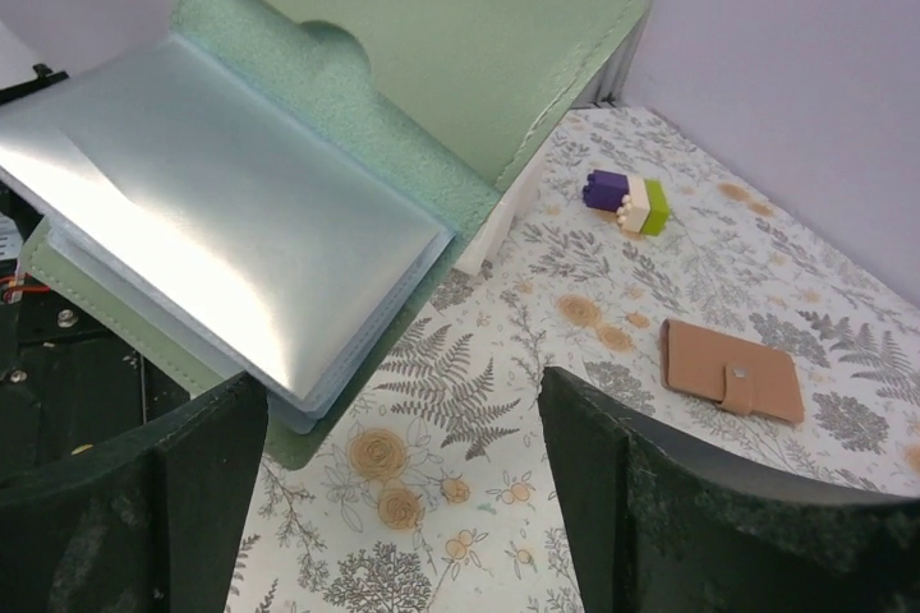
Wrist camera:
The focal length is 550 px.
**Looking at the image, how far left or right of the fingertips is the green cover near (484, 64)? Roughly is fine. Say it as you would aloud.**
Right by two centimetres.

**What's the distance from the claw tips to the card holder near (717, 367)? Roughly is fine. Say it as you would aloud.**
Thirty-nine centimetres.

**camera to the green cover near (484, 64) distance pls
Roughly is fine. Say it as you would aloud.**
Thirteen centimetres.

